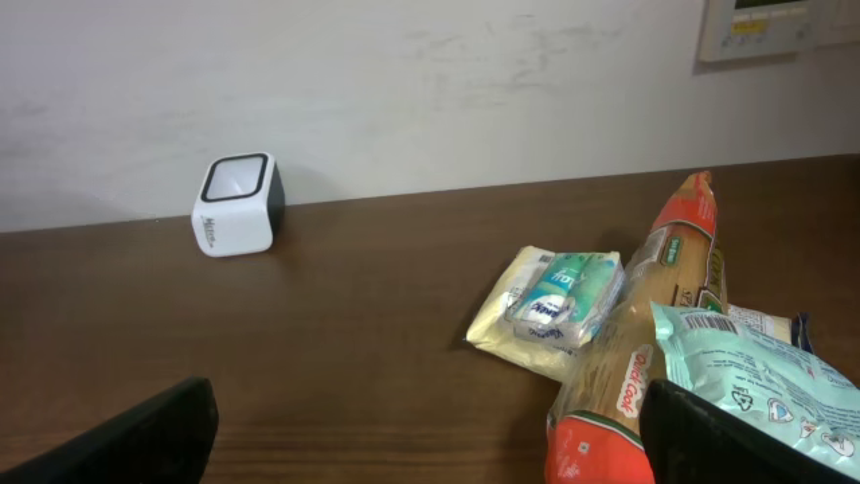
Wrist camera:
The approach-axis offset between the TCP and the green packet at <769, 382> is 8.4cm.
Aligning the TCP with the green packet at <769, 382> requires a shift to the right.
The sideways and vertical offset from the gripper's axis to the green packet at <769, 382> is 15.8cm to the right and 7.2cm down.
